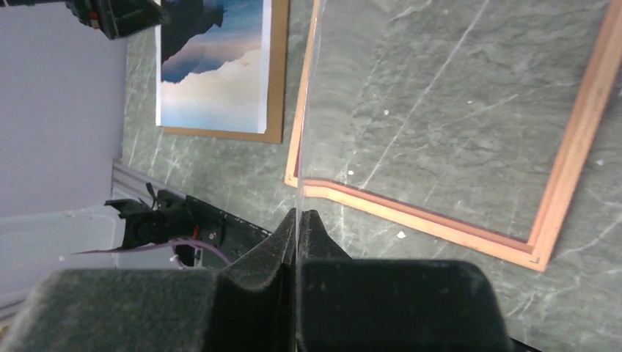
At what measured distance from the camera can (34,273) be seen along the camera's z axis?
690 millimetres

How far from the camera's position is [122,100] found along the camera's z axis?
0.740 m

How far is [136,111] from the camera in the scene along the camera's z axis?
0.704m

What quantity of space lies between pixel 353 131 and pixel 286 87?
0.436 feet

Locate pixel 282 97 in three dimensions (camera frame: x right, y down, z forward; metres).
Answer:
(-0.052, -0.118, 0.491)

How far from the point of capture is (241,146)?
548 mm

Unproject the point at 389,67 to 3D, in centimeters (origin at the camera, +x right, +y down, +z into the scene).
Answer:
(9.3, -13.6, 40.4)

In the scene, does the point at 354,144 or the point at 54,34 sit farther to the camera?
the point at 54,34

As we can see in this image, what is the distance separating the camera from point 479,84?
35.3cm

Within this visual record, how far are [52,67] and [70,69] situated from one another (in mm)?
31

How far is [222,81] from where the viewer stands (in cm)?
55.2

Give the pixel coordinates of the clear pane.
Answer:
(304, 147)

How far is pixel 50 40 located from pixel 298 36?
501mm

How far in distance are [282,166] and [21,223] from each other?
34.6 centimetres

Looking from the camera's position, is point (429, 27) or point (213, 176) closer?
point (429, 27)

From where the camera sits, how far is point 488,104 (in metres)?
0.351

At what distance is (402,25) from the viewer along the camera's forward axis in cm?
39.1

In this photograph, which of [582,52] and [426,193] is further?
[426,193]
